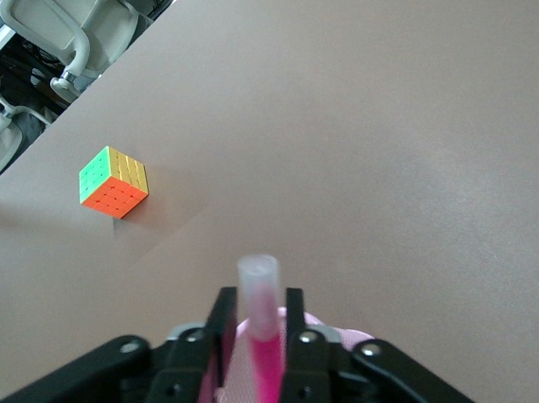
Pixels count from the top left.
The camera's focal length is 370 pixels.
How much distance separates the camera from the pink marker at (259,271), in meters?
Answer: 0.143 m, roughly.
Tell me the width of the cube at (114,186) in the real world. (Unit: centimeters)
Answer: I'd put it at 8.7 cm.
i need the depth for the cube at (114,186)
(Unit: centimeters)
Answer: The cube at (114,186) sits about 45.7 cm away.
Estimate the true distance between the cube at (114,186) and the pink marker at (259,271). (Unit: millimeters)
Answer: Around 374 mm, point to point.
